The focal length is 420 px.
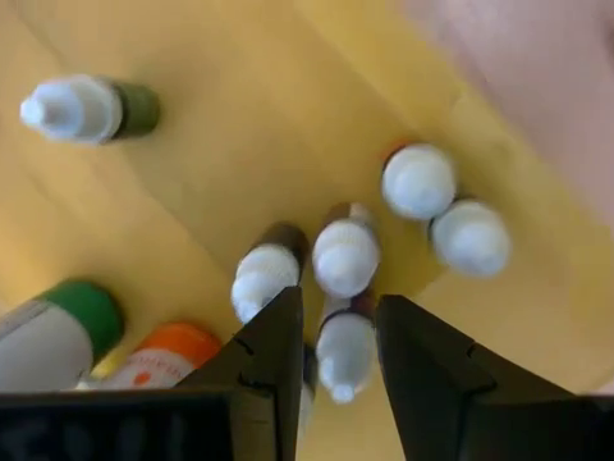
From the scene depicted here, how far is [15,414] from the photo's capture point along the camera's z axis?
0.034 meters

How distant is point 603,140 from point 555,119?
0.016 m

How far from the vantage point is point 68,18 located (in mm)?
139

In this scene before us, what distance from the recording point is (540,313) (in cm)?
14.6

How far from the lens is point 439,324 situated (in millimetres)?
83

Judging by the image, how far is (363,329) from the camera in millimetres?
120

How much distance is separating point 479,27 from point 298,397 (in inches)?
4.55

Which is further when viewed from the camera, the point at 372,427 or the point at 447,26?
the point at 372,427

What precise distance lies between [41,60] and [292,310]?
130mm

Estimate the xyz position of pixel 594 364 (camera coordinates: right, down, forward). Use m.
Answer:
(0.104, 0.049, 0.148)

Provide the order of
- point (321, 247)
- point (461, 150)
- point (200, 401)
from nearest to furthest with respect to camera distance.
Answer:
point (200, 401) < point (321, 247) < point (461, 150)

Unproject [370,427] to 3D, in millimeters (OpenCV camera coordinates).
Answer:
(26, 81, 169)

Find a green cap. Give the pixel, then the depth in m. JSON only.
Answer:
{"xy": [91, 311], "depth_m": 0.153}

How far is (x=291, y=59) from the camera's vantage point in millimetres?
133

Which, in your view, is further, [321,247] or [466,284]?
[466,284]

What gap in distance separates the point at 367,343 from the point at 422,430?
0.137 feet

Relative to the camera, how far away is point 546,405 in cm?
4.5

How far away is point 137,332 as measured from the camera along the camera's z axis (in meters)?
0.170

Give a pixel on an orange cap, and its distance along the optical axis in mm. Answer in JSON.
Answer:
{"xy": [170, 352], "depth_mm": 144}
